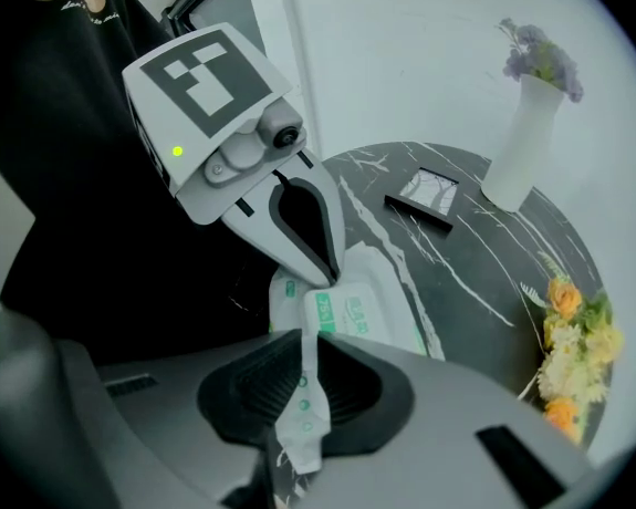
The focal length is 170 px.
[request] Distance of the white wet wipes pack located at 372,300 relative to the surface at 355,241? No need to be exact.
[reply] 0.11 m
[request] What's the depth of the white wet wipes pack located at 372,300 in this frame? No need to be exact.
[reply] 0.13 m
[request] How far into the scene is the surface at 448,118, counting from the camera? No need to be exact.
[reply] 0.32 m
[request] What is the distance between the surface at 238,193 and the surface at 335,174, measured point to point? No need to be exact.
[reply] 0.29 m
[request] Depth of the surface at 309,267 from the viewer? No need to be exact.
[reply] 0.13 m
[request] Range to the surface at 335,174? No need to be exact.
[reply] 0.33 m
